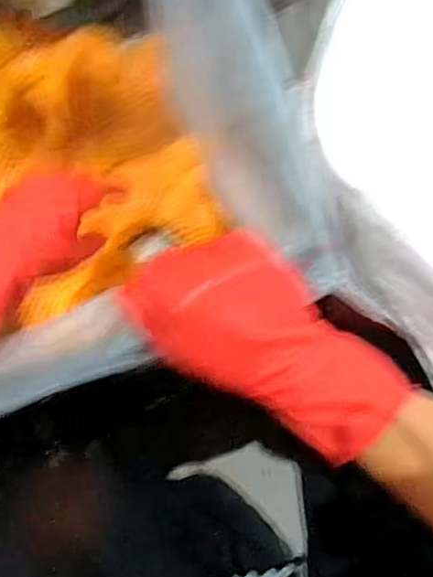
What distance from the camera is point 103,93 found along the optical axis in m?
0.656

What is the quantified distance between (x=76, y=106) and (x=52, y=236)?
332mm

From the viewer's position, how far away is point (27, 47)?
655 mm

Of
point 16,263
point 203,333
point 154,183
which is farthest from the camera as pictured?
point 154,183

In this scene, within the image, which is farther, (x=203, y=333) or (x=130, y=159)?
(x=130, y=159)

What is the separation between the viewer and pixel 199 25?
0.444 meters

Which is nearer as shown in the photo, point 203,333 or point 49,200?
point 203,333

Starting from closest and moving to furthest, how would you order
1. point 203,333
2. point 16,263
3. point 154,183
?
point 203,333 → point 16,263 → point 154,183

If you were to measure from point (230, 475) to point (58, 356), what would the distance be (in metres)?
0.562

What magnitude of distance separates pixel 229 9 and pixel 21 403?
0.333m

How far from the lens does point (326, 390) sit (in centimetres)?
32.0

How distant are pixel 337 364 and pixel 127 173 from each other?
39.6 cm

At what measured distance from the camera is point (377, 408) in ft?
1.040

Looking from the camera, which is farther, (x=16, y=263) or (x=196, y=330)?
(x=16, y=263)

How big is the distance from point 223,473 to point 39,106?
0.604 m

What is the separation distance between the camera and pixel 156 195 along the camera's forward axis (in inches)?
24.37

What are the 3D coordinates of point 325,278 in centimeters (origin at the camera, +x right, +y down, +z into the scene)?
(6.9, -0.3, 35.2)

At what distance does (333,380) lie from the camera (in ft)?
1.061

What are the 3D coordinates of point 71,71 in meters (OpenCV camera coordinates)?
(-0.180, -0.258, 0.660)

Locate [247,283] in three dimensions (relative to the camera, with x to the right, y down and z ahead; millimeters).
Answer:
(17, 0, 310)

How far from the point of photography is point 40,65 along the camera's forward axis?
0.657m

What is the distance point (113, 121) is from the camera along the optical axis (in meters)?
0.651

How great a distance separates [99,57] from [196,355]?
47.6 cm
